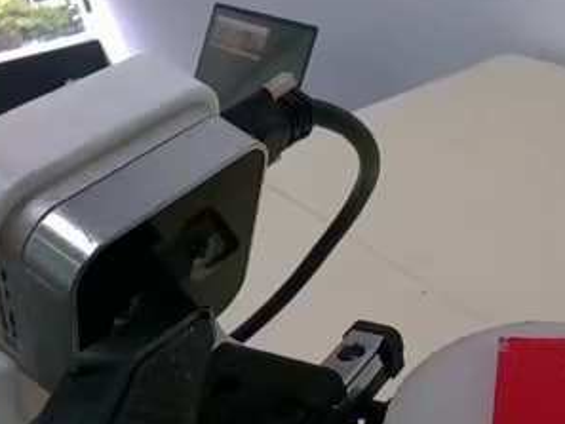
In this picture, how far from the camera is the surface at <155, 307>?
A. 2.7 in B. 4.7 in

B. 4.7 in

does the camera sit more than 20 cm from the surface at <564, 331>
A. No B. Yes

A. No

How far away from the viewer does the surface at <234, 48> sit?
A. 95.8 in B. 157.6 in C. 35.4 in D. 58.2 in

C. 35.4 in

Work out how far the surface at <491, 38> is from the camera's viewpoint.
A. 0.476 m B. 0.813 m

B. 0.813 m

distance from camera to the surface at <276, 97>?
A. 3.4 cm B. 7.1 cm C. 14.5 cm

C. 14.5 cm

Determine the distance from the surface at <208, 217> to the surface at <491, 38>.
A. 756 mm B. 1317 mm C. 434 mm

A. 756 mm

